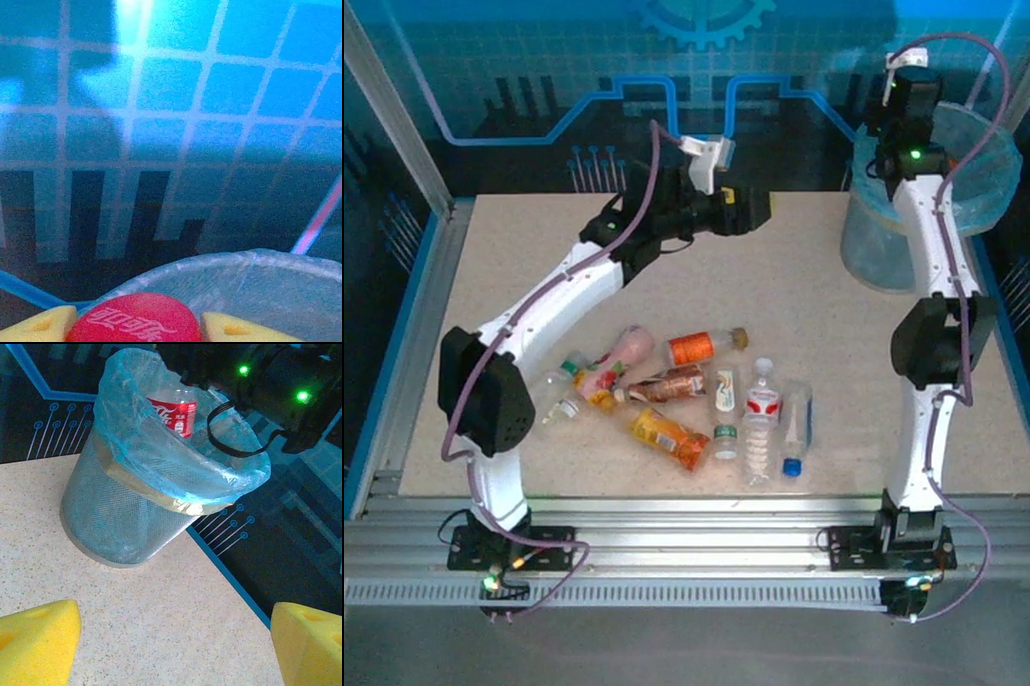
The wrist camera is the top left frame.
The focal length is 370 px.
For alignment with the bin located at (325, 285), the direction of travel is right.
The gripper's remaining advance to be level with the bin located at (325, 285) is 0.097 meters.
